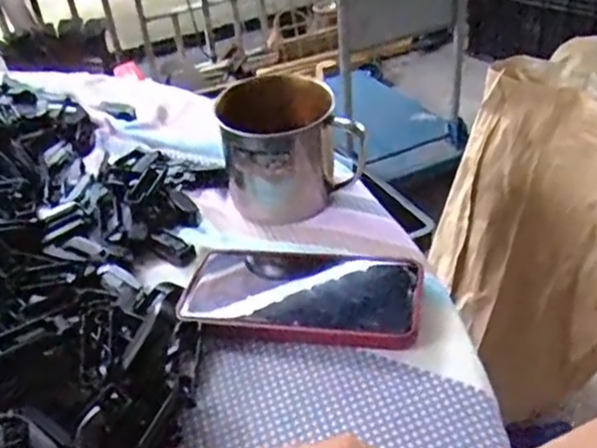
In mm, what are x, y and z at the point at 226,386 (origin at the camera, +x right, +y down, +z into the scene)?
(-44, 99, 401)

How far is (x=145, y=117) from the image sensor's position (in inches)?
27.69

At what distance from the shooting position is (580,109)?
0.92m

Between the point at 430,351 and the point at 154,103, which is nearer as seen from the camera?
the point at 430,351

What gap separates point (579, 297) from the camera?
1.12m

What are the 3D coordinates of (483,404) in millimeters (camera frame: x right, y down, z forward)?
(105, 103, 373)

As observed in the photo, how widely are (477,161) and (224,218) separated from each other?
64.2cm

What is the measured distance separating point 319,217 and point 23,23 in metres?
2.32

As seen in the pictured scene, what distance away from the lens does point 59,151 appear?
64.6 centimetres

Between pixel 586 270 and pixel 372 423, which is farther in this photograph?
pixel 586 270

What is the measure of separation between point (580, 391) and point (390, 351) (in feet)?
3.09

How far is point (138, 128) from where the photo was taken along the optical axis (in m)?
0.66

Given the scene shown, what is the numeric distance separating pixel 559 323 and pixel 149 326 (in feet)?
3.12

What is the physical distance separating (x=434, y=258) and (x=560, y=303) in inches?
8.90

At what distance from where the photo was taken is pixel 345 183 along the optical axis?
0.55m

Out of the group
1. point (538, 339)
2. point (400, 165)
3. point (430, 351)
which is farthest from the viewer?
point (400, 165)

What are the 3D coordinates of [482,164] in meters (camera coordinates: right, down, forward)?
(0.298, -0.096, 1.068)

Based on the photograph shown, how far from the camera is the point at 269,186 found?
516mm

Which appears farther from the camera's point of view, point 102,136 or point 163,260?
point 102,136

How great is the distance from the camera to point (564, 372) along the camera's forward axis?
118.3cm

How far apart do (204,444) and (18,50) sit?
254.5cm

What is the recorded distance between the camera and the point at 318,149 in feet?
1.70

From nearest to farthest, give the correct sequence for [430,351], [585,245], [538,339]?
[430,351] → [585,245] → [538,339]
